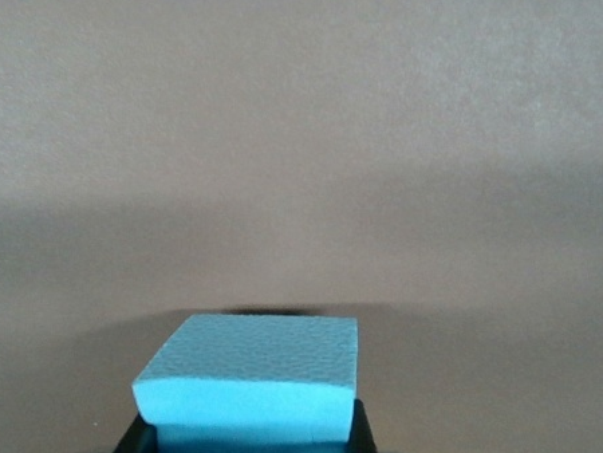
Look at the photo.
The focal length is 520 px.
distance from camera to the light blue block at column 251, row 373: 13.2 cm.
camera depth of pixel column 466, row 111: 20.1 cm.
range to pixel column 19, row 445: 20.9 cm.
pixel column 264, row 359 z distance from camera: 14.0 cm.
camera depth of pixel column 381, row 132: 20.0 cm.
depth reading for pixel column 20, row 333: 20.2 cm.
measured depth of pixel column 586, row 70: 20.2 cm.
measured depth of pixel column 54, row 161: 19.4 cm.
